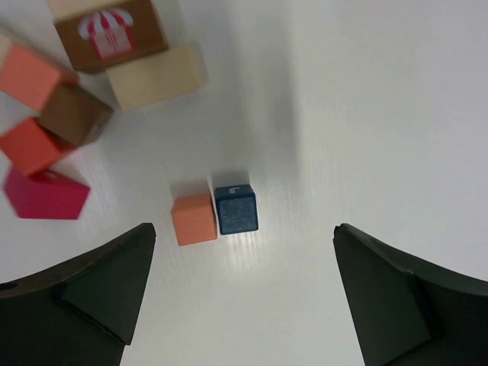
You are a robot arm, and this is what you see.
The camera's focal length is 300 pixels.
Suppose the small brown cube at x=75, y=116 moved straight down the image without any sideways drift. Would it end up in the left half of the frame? Yes.
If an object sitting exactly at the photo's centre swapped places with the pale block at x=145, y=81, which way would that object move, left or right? Left.
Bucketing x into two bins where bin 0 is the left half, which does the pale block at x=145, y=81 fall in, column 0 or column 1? Column 0.
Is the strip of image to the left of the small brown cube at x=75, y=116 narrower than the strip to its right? Yes.
